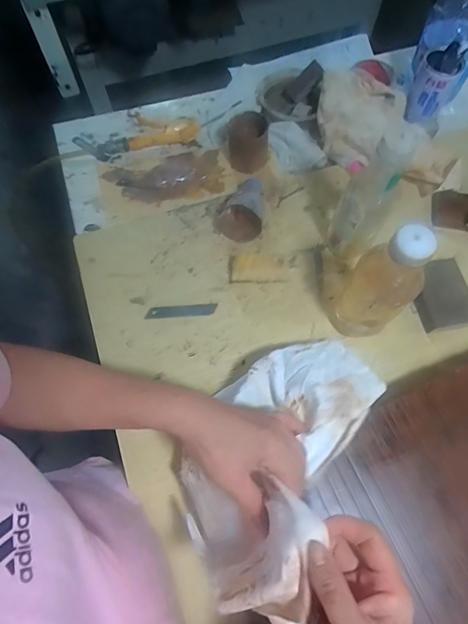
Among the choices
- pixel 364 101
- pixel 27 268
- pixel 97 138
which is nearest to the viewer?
pixel 364 101

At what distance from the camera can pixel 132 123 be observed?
0.700 meters

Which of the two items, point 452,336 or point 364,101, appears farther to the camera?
point 364,101

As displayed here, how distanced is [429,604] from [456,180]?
0.571 m

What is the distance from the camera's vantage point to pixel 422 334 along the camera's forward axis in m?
0.549

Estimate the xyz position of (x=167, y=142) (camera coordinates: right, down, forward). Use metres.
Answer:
(-0.117, -0.298, 0.686)

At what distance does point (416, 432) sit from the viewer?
442 mm

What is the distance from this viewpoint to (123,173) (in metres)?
0.666

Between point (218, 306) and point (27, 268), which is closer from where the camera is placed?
point (218, 306)

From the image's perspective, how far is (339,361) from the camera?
1.530 ft

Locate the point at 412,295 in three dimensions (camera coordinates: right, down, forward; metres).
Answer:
(0.190, -0.017, 0.416)

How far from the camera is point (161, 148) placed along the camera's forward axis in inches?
27.00

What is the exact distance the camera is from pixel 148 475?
0.480 meters

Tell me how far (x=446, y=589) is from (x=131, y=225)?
0.604 m

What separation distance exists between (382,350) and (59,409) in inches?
16.05

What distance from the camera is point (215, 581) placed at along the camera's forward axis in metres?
0.328

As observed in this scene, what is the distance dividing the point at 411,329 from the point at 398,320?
0.022 meters

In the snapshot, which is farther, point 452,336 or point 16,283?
point 16,283

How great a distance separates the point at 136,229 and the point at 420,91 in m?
0.513

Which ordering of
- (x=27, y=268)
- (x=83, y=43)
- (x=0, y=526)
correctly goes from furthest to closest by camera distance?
(x=27, y=268)
(x=83, y=43)
(x=0, y=526)

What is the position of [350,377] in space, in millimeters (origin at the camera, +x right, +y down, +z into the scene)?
(133, 75, 444)

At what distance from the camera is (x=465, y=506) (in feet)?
1.350
